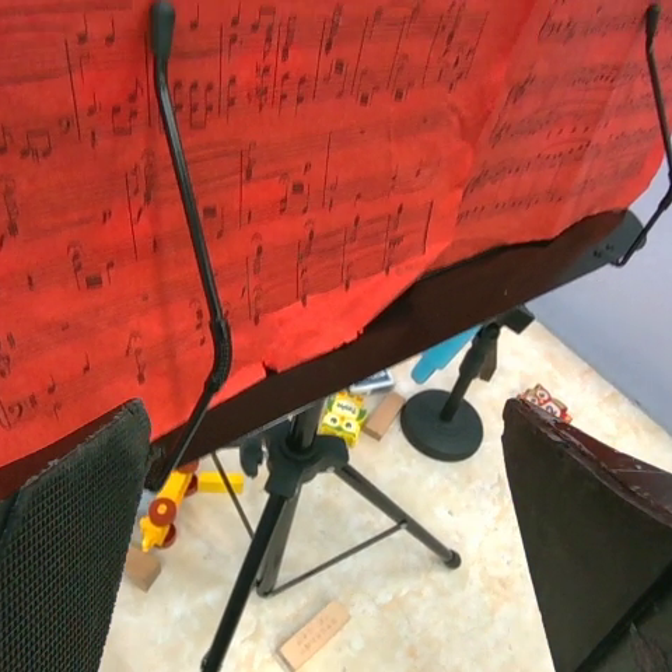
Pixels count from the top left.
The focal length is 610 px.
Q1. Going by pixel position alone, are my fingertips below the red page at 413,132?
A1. Yes.

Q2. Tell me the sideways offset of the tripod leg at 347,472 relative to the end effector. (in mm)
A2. Right: 17 mm.

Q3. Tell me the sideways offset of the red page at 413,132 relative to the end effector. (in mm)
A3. Right: 31 mm.

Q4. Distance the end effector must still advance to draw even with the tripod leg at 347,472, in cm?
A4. Around 14.4 cm.

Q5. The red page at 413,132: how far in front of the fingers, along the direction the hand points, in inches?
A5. Around 4.5 in.

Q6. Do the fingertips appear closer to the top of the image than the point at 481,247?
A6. No.

